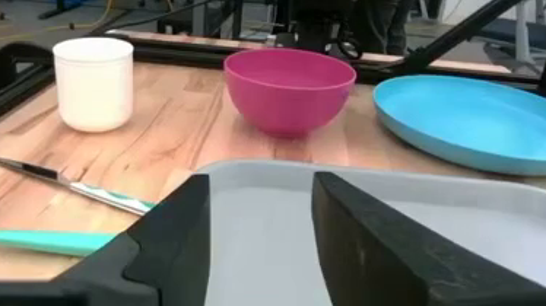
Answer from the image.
If this photo were flipped left-to-right, on which side would the tray seen at (x=536, y=232) appear, left or right? Return JSON. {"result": "left"}
Suppose a sheet of paper hides the photo's left half. Would most of the cup be hidden? Return JSON. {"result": "yes"}
To push the cup aside, should the gripper travel along the right or left part of the frame? Return JSON. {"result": "left"}
Which side, right or left, should the arm veer to avoid clipping the tray seen at (x=536, y=232)? Return JSON. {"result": "left"}
